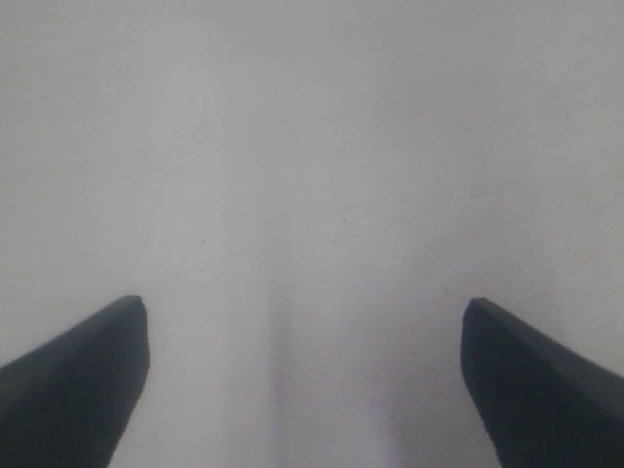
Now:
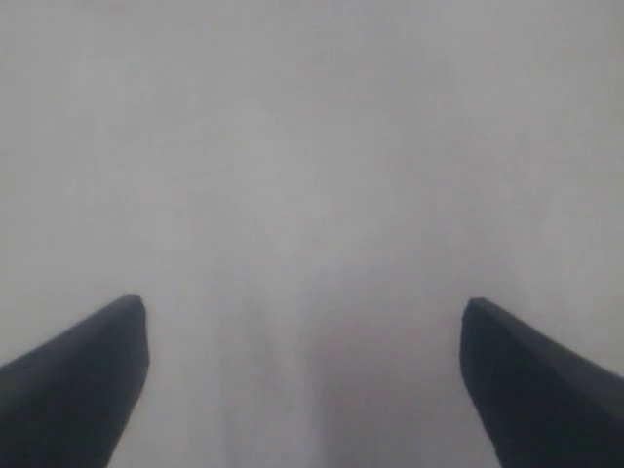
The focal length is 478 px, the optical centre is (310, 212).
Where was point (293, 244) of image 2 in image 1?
[386, 259]
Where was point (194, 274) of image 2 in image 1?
[285, 280]
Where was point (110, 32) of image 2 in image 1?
[217, 41]
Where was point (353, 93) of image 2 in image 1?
[455, 111]
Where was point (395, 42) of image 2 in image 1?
[503, 62]
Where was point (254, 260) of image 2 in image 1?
[345, 272]
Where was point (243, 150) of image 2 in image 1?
[339, 162]
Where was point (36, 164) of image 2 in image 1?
[141, 162]
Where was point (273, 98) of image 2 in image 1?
[372, 113]
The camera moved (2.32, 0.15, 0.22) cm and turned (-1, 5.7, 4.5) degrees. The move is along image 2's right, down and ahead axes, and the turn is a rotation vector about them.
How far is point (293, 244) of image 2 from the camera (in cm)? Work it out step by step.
Match in image 1: (386, 259)
Lens distortion: small
Corrected for the turn = (386, 259) rotated by (1, -5.7, -4.5) degrees = (341, 246)
Parallax in x = 341 − 293 = 48 px
Pixels from centre = 341 − 310 = 31 px
Depth = (focal length × move right − pixels from centre × move ahead) ÷ parallax = (478 × 2.32 − 31 × 0.22) ÷ 48 = (1108.96 − 6.82) ÷ 48 = 1102.14 ÷ 48 = 23.0 cm
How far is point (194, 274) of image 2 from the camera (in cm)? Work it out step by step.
Match in image 1: (285, 280)
Lens distortion: small
Corrected for the turn = (285, 280) rotated by (1, -5.7, -4.5) degrees = (242, 276)
Parallax in x = 242 − 194 = 48 px
Pixels from centre = 242 − 310 = -68 px
Depth = (focal length × move right − pixels from centre × move ahead) ÷ parallax = (478 × 2.32 − (-68) × 0.22) ÷ 48 = (1108.96 − (-14.96)) ÷ 48 = 1123.92 ÷ 48 = 23.4 cm
